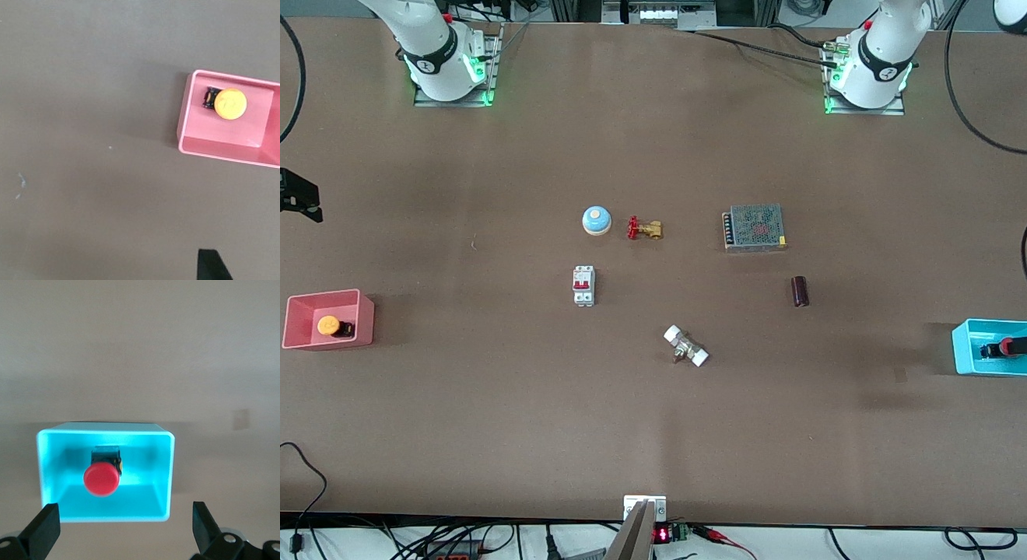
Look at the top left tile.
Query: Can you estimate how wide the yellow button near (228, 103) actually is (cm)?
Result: about 3.8 centimetres
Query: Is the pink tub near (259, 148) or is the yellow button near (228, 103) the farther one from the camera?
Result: the pink tub
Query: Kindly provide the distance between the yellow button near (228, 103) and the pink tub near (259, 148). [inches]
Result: about 5.3 inches
